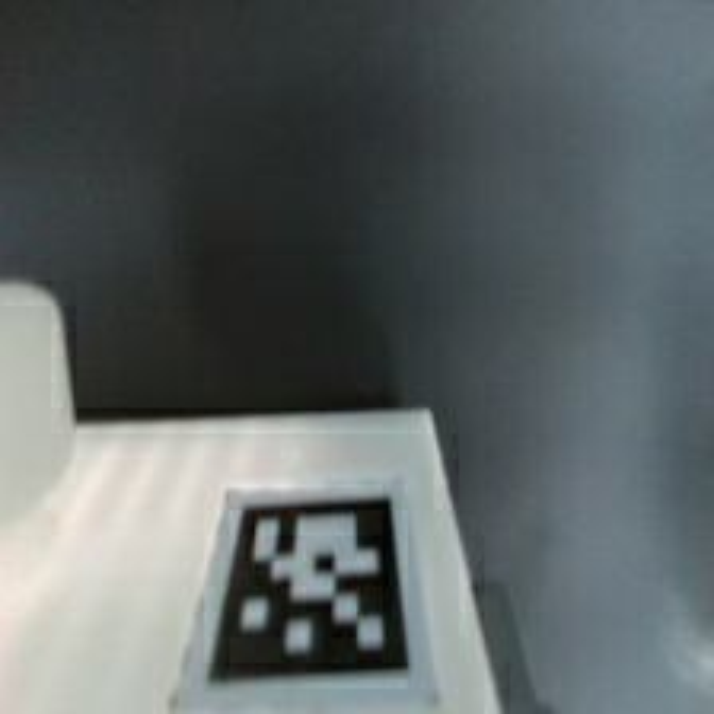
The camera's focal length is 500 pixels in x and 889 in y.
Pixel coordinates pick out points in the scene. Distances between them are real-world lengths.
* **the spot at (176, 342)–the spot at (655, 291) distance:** 80 millimetres.
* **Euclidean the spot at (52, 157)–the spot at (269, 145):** 32 millimetres.
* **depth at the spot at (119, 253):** 80 millimetres.
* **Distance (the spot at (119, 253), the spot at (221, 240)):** 16 millimetres.
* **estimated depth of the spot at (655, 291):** 85 millimetres.
